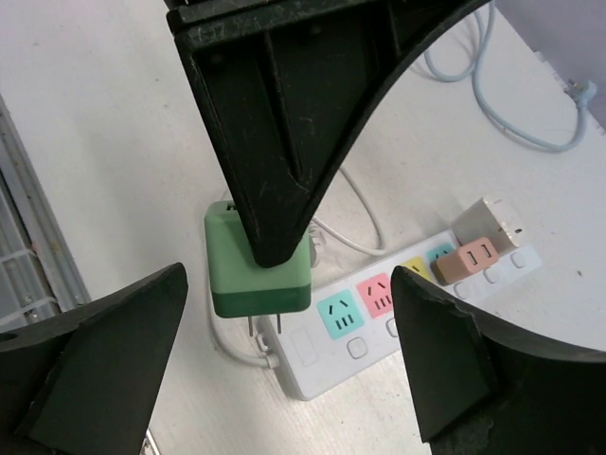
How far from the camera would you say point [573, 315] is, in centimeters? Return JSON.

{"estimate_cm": 42.1}

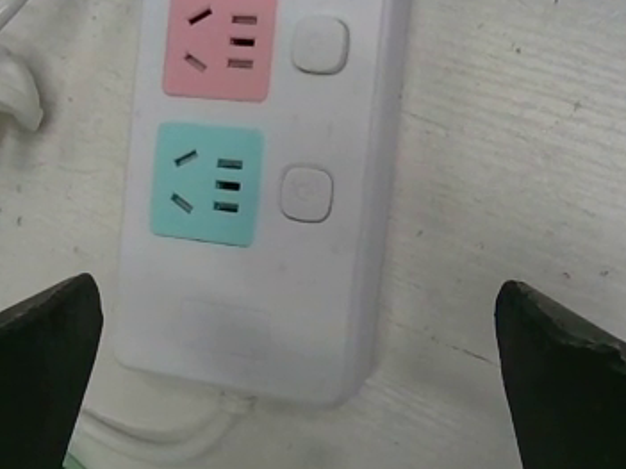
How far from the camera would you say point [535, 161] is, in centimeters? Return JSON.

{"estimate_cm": 20.7}

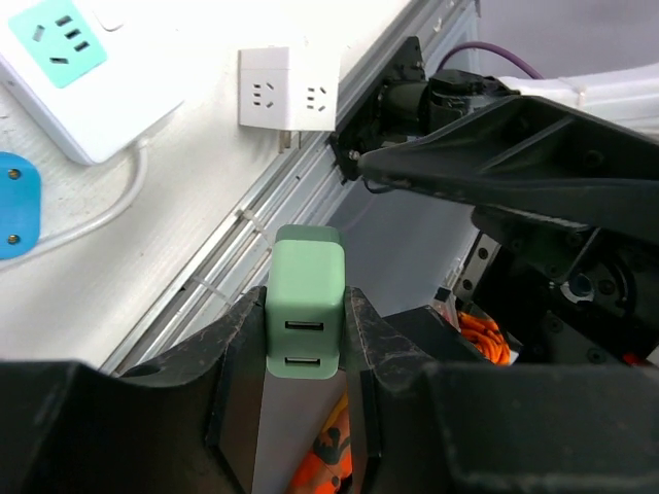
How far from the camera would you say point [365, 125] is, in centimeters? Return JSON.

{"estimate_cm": 46.3}

